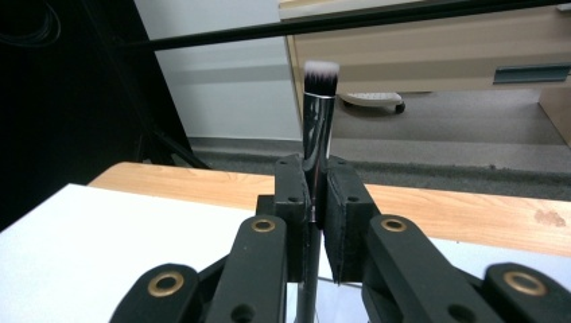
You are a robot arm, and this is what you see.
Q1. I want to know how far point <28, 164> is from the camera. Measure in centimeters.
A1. 113.3 cm

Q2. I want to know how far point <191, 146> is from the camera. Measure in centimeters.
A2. 181.6 cm

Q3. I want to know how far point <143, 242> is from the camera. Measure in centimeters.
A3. 36.3 cm

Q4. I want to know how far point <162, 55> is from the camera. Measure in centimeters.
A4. 152.6 cm

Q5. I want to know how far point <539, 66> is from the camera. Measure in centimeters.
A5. 102.4 cm

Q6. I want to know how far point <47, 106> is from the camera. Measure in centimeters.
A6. 117.2 cm

